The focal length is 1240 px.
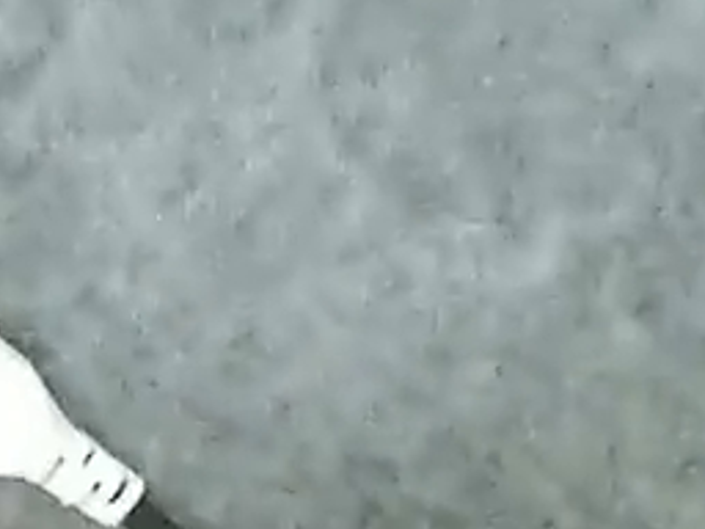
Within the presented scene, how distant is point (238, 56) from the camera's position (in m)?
0.195

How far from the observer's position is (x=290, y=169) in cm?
19.9

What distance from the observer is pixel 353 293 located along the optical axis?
0.203 m

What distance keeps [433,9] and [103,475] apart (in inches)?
3.55

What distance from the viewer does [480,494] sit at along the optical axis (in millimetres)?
212

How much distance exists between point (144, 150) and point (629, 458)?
10.0 cm

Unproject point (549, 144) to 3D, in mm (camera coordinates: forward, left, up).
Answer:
(211, -33, 20)

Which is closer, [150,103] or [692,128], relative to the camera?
[150,103]

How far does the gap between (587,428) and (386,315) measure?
0.140 feet

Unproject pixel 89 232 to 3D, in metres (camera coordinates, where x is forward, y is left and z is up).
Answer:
(0.190, 0.040, 0.005)

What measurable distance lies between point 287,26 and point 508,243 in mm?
51

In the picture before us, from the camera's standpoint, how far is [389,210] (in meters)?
0.204

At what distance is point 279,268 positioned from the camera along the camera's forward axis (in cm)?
19.9

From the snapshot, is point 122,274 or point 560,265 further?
point 560,265

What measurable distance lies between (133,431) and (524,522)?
0.071 meters

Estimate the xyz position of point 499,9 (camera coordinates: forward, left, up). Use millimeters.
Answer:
(207, -24, 40)

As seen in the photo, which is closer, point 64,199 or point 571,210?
point 64,199

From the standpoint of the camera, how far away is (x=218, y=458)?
7.81 inches

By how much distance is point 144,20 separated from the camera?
191 mm

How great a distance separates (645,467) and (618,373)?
0.72 inches

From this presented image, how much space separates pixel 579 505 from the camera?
218mm
